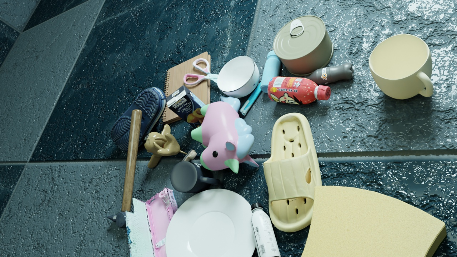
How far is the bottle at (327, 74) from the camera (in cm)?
73.6
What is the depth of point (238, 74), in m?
0.827
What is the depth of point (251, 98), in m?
0.835
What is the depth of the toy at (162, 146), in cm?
88.9
